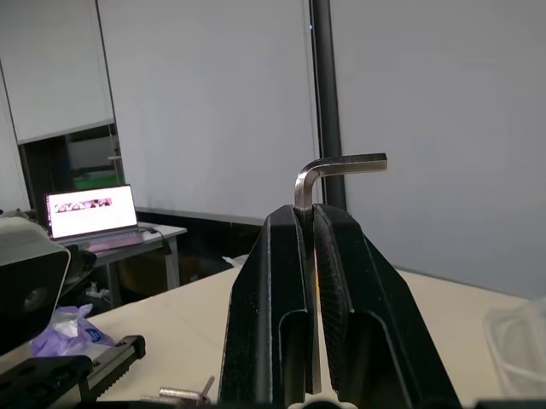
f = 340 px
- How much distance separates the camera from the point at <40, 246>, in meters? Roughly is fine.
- 0.12 m
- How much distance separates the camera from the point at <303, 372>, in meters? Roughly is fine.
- 0.06 m
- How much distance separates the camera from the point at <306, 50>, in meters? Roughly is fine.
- 0.95 m
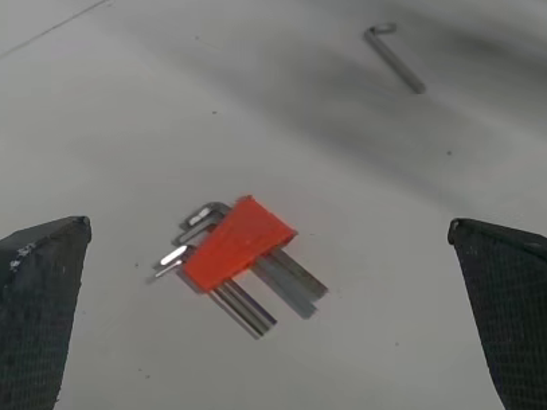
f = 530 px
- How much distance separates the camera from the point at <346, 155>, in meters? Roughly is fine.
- 0.29 m
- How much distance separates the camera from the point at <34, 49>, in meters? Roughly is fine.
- 0.31 m
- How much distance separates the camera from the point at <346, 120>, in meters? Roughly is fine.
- 0.31 m
